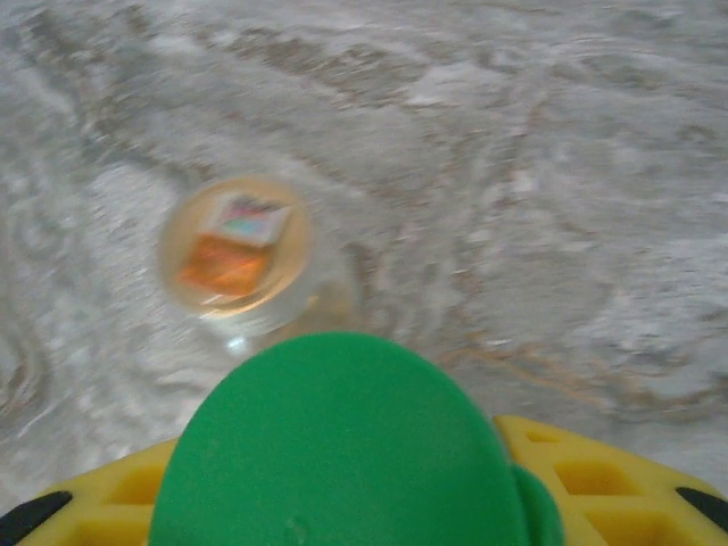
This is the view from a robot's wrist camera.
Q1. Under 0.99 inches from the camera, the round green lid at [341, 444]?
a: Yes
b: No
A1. b

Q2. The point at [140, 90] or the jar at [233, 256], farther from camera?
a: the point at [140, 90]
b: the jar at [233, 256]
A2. a

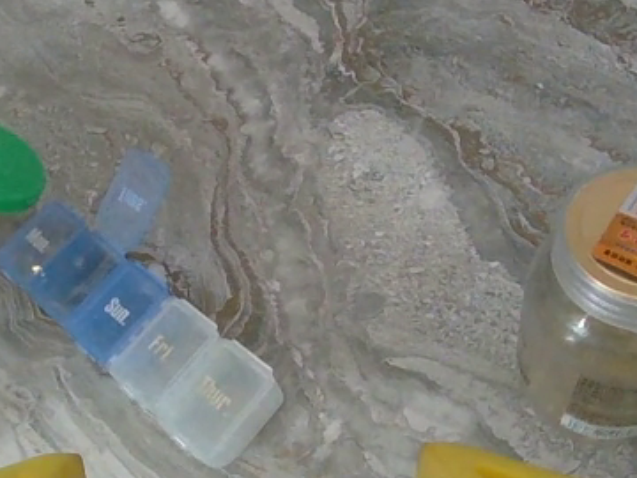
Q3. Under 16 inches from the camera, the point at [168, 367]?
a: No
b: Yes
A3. b

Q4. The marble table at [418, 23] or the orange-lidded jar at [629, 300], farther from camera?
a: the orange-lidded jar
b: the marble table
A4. b

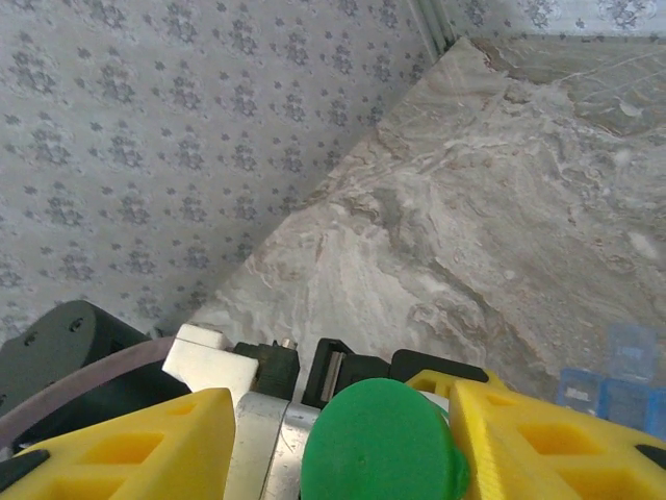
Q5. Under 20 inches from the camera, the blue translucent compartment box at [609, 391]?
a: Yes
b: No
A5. a

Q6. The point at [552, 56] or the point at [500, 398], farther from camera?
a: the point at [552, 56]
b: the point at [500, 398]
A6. a

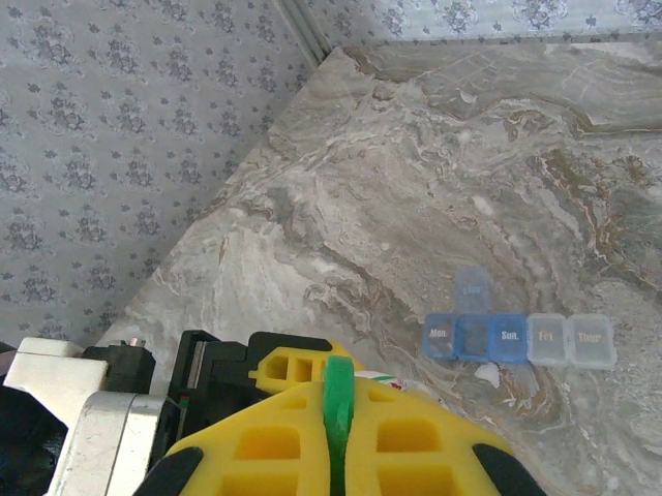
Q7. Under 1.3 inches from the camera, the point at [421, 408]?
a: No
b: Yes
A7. a

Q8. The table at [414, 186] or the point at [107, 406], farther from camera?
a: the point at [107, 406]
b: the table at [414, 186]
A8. b

